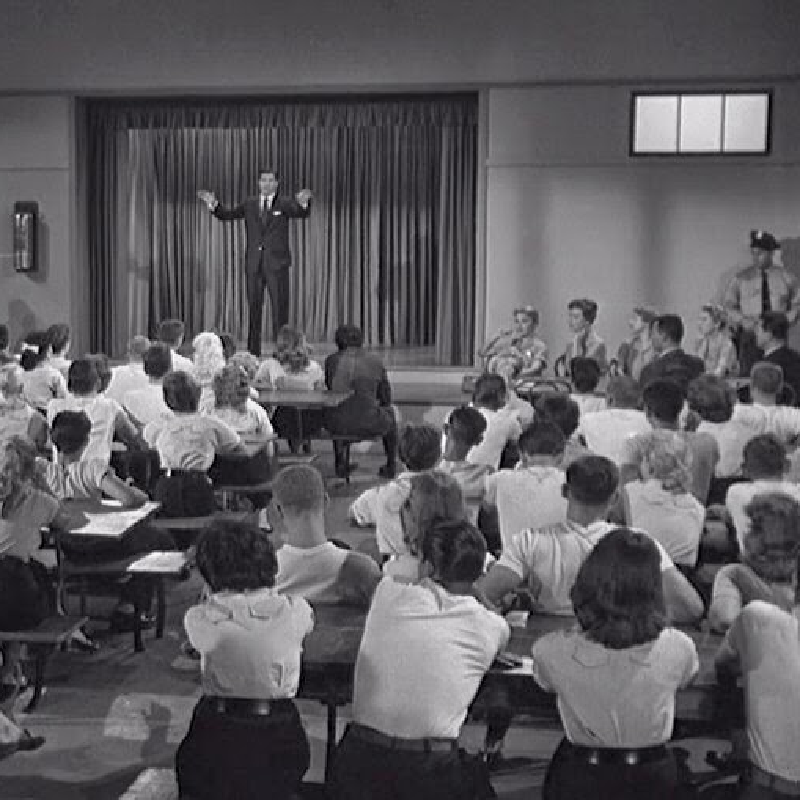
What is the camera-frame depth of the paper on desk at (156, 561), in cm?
608.4
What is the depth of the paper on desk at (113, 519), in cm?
571.9
